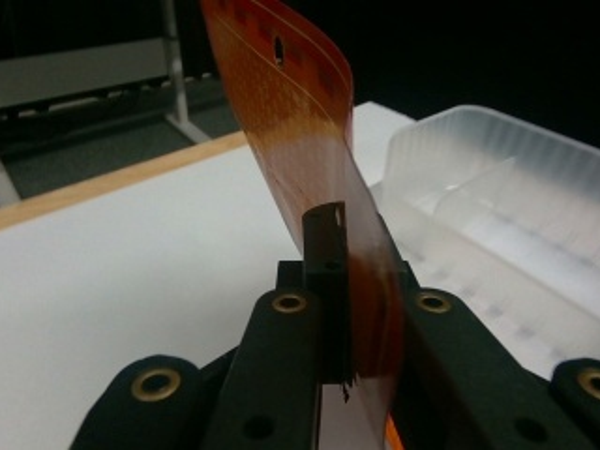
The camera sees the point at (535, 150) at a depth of 36.8 centimeters.
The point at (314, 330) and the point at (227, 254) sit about 29.1 centimeters from each other.
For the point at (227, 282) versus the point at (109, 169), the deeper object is the point at (109, 169).
